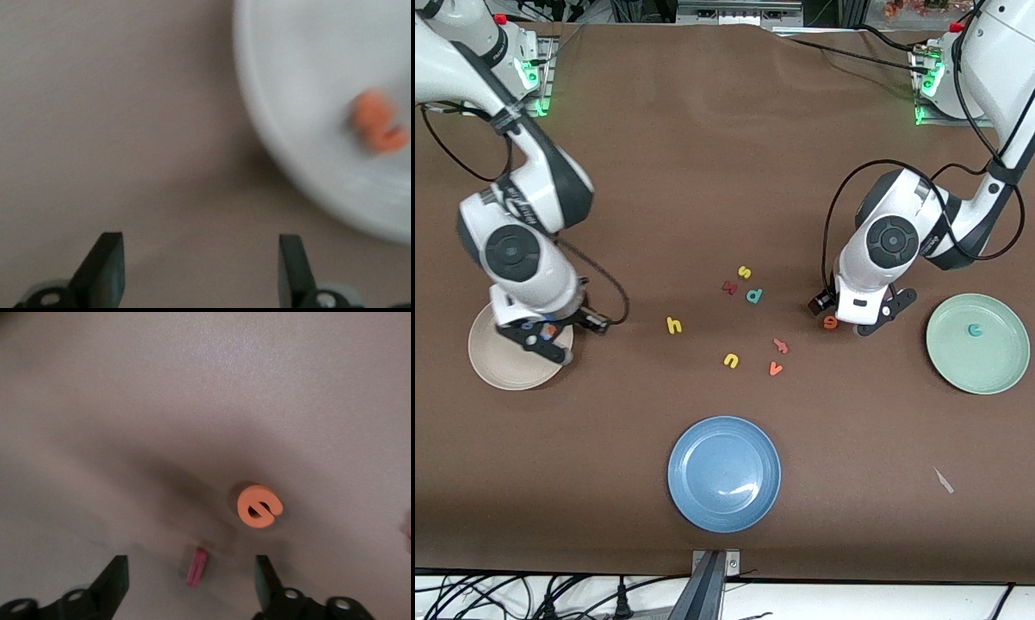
- am i left of the beige plate near (289,160)
- yes
- In the wrist-mounted camera's frame, is an up or a down shift needed to point at the beige plate near (289,160)? Answer in a sentence.
- It has to go up to point at the beige plate near (289,160).
- How deep is the beige plate near (289,160) relative to the fingertips, in the gripper's pointing direction? Roughly is fine. Tell me briefly.
- 35 mm or so.
